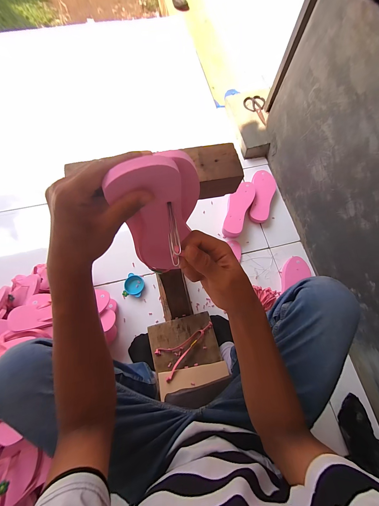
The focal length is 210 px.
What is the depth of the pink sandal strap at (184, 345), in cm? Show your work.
Opposite edges: (211, 321), (166, 381)
True size ~ 22.3 cm
Size in the image = sqrt((211 - 166)**2 + (381 - 321)**2) = 75 px
Distance = focal length * true size / size in the image = 210 * 22.3 / 75 = 62.4 cm
